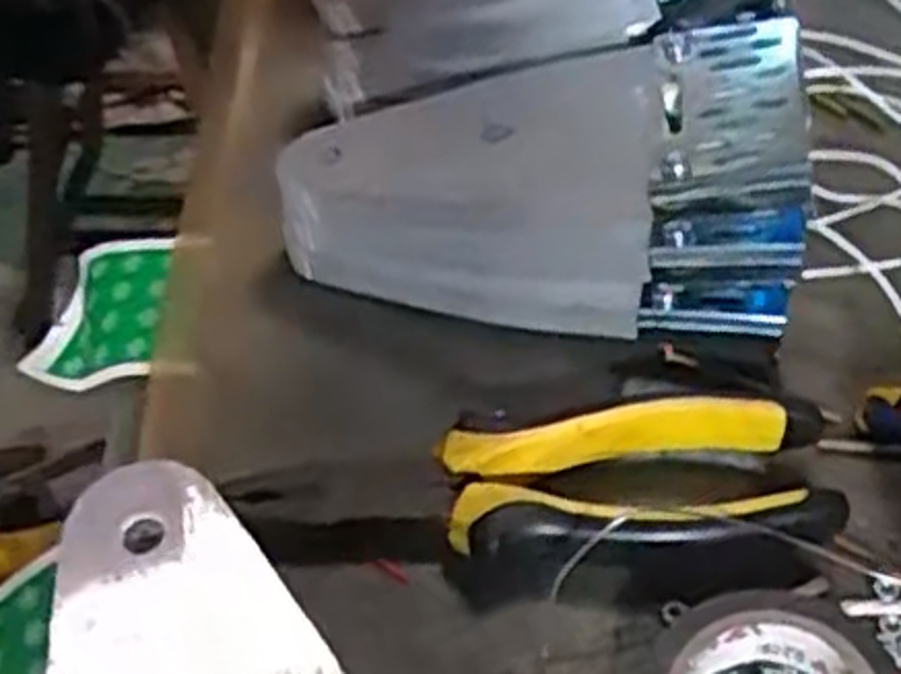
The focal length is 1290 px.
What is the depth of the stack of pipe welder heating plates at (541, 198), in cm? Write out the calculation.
Endpoints: (284, 239), (812, 171)
Real size: about 16.3 cm
Apparent size = sqrt((812 - 284)^2 + (239 - 171)^2) = 532 px
Distance = focal length * real size / apparent size = 1290 * 16.3 / 532 = 39.5 cm
